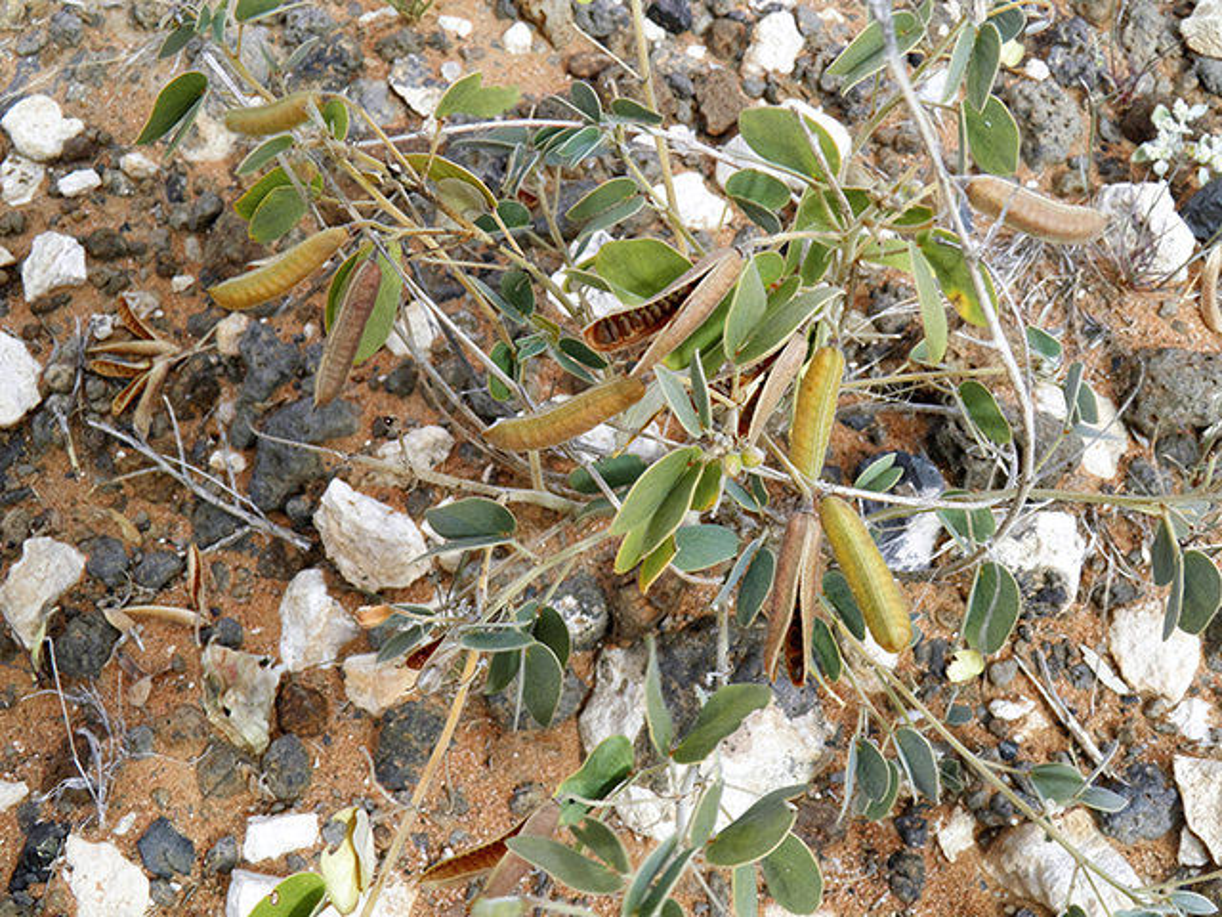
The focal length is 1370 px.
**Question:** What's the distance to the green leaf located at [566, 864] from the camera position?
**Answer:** 31.1 cm

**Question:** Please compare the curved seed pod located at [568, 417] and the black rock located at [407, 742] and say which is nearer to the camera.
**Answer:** The curved seed pod

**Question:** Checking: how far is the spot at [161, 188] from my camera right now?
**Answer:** 52.6 cm

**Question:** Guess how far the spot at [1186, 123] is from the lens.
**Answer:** 52.7 cm

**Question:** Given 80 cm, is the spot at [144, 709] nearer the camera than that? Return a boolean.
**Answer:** True

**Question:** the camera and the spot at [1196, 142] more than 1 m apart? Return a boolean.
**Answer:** False

